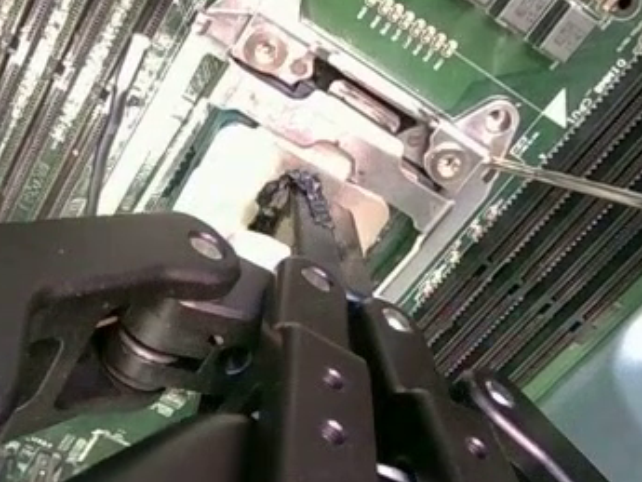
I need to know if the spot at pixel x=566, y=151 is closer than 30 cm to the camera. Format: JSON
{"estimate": true}

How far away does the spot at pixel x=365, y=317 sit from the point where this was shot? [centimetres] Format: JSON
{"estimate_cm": 12.9}

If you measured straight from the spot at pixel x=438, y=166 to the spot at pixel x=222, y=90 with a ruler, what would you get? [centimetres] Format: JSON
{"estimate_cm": 5.0}

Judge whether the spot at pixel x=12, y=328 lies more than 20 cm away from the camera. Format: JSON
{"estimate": false}

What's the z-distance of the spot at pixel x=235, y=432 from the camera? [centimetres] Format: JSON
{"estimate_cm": 8.8}

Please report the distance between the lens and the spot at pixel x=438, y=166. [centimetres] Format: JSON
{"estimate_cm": 16.5}

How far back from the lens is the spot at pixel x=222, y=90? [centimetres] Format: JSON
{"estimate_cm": 15.3}

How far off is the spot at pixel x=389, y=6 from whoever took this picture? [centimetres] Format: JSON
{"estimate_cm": 15.4}

